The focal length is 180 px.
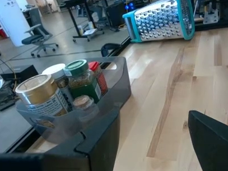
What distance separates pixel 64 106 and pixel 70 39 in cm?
489.7

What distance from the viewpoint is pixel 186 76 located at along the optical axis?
40.0cm

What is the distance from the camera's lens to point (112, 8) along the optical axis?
173.96 inches

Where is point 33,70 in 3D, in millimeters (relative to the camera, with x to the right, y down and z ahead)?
(-1367, -262, 3345)

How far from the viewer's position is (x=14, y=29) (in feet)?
17.18

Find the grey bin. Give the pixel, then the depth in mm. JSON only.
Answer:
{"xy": [69, 103], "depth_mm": 356}

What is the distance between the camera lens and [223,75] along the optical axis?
36.1 cm

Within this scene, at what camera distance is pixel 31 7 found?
4831 millimetres

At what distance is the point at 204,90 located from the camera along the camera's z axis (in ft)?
1.12

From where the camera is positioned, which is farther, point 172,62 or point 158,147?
point 172,62

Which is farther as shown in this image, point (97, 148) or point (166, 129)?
point (166, 129)

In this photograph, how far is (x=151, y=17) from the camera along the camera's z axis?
59.7cm

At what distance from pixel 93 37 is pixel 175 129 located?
4443 mm

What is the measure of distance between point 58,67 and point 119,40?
3.53 m

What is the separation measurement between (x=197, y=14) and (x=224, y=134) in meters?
0.79

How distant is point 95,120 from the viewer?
31.3 centimetres

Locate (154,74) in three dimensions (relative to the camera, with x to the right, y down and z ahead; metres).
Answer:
(0.104, -0.027, 0.455)

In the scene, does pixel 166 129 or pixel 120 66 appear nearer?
pixel 166 129
